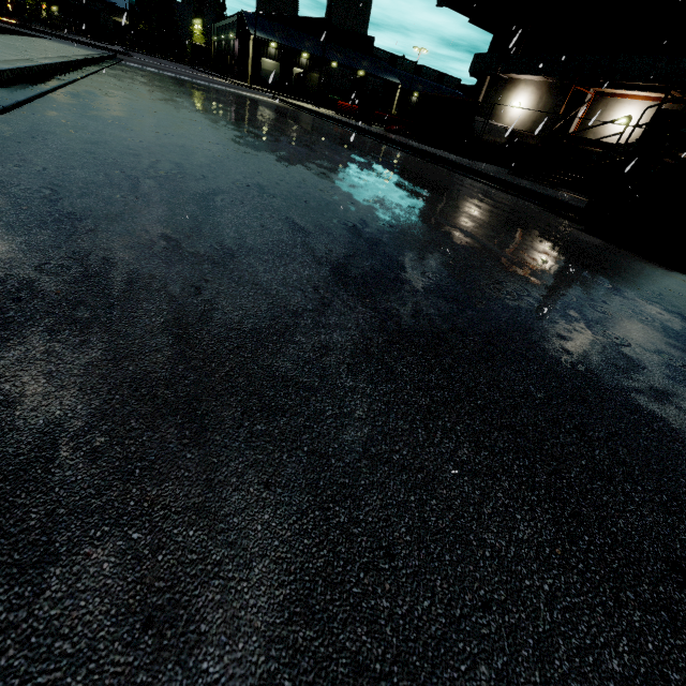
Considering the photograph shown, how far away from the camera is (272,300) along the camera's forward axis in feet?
6.62

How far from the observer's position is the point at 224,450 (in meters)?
1.15

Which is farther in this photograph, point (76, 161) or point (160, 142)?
point (160, 142)

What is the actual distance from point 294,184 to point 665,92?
18.7m

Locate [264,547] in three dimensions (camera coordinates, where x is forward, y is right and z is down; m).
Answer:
(0.94, -0.22, 0.56)

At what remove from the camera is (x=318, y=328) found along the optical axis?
1.89 meters

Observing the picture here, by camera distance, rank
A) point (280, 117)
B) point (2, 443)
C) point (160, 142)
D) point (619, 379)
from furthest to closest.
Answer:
point (280, 117) > point (160, 142) > point (619, 379) > point (2, 443)

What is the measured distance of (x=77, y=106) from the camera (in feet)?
18.7

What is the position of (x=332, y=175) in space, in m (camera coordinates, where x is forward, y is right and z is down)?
(5.89, -0.17, -2.88)

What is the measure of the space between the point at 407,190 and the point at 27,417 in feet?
21.4

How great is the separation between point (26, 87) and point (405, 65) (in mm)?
81927

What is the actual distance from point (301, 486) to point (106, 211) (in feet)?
8.41

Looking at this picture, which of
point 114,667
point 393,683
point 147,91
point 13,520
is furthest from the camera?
point 147,91

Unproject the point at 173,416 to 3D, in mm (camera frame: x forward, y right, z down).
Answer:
(1213, -601, 260)

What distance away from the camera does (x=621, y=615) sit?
100cm

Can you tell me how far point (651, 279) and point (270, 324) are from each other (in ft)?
18.7

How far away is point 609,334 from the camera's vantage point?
9.12 feet

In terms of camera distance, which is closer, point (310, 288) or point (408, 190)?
point (310, 288)

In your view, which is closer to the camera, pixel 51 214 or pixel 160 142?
pixel 51 214

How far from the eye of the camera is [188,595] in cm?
82

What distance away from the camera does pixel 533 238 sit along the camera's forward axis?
535 centimetres

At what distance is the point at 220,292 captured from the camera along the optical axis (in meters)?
1.96

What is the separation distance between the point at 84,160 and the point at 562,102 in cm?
2497
